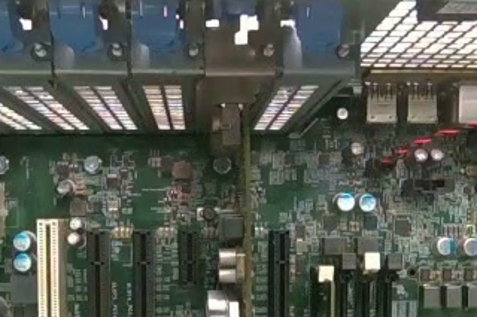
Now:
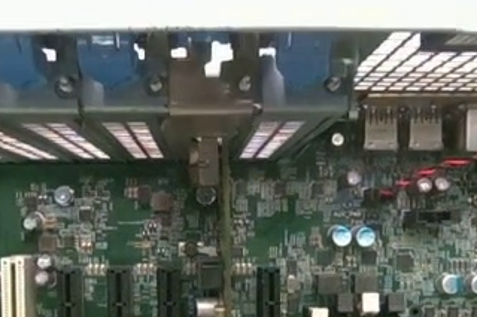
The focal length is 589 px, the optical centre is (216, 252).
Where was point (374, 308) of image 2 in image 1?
[376, 266]
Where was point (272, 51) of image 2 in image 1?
[291, 22]
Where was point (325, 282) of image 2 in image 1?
[331, 244]
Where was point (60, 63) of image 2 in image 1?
[111, 31]
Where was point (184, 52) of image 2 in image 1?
[217, 23]
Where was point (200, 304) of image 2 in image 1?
[222, 254]
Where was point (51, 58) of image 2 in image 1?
[104, 27]
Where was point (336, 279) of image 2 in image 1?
[340, 241]
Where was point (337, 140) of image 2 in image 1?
[342, 114]
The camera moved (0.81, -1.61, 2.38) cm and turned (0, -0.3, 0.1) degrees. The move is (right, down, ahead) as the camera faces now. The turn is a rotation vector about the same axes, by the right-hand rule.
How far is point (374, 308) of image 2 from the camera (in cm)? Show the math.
Same point in image 1: (376, 266)
Lens distortion: small
With the camera's turn undone = (376, 266) rotated by (0, 0.3, -0.1) degrees = (379, 266)
Disparity in y = 266 - 308 = -42 px
Pixels from centre = 266 - 252 = 14 px
Depth = (focal length * move down - pixels from centre * move ahead) / disparity = (589 * (-1.61) - 14 * 2.38) / (-42) = (-948.29 - 33.32) / (-42) = -981.61 / (-42) = 23.4 cm
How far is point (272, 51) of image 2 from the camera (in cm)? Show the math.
Same point in image 1: (291, 22)
Lens distortion: small
With the camera's turn undone = (291, 22) rotated by (0, 0.3, -0.1) degrees = (294, 22)
Disparity in y = 22 - 51 = -29 px
Pixels from centre = 22 - 252 = -230 px
Depth = (focal length * move down - pixels from centre * move ahead) / disparity = (589 * (-1.61) - (-230) * 2.38) / (-29) = (-948.29 - (-547.4)) / (-29) = -400.89 / (-29) = 13.8 cm
